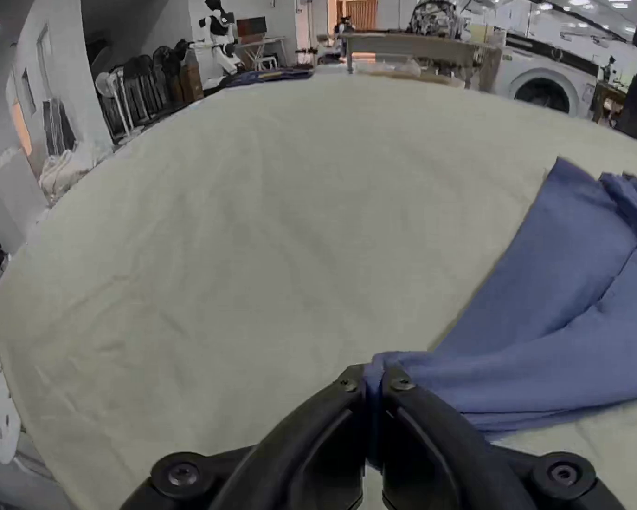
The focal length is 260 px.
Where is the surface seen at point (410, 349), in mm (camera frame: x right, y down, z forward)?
(56, 60, 153)

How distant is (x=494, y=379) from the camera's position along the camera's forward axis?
0.127 m

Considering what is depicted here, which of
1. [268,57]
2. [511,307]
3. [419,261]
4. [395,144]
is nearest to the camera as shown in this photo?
[511,307]

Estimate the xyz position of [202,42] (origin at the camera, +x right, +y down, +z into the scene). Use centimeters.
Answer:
(-163.4, -264.0, 249.3)

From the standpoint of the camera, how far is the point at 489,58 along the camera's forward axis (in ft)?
3.218

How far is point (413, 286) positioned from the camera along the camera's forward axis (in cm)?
18.2

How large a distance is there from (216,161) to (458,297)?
345 mm

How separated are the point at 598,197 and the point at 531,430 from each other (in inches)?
13.22

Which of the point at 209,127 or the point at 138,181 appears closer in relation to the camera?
the point at 138,181

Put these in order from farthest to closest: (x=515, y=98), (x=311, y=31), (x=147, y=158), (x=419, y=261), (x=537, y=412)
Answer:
(x=311, y=31), (x=515, y=98), (x=147, y=158), (x=419, y=261), (x=537, y=412)

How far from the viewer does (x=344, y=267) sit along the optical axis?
0.201 metres

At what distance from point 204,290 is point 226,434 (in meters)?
0.109

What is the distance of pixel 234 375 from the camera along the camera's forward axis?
156mm

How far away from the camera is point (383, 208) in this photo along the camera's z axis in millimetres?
244

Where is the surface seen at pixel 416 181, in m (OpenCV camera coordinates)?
(0.108, -0.083, 0.273)

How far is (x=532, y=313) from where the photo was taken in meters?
0.148

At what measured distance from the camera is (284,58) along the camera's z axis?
465.8 cm

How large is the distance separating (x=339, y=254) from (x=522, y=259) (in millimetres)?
162

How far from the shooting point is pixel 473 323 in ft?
0.508

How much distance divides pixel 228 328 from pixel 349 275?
9.6 centimetres

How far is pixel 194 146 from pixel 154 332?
1.120 feet

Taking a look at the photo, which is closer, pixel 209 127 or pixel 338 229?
pixel 338 229
